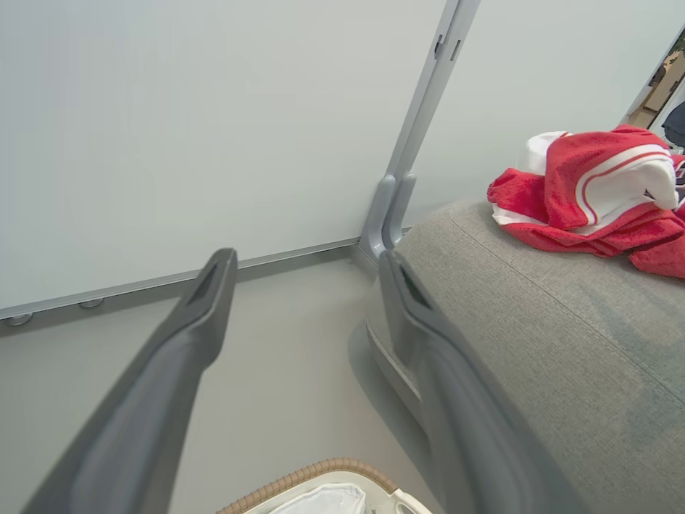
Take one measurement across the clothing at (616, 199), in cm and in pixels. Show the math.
Actual span ≈ 13.1 cm
Edge pixels: (603, 256), (633, 127)
Apparent span = √((633 − 603)² + (256 − 127)²) = 132 px
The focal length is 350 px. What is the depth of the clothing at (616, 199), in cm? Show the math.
Distance from the camera = focal length × actual span / apparent span = 350 × 13.1 / 132 = 34.7 cm
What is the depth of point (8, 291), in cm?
47.8
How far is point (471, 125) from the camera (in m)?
0.781
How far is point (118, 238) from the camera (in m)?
0.518
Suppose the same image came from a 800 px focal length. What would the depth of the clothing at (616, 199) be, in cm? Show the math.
Distance from the camera = focal length × actual span / apparent span = 800 × 13.1 / 132 = 79.4 cm
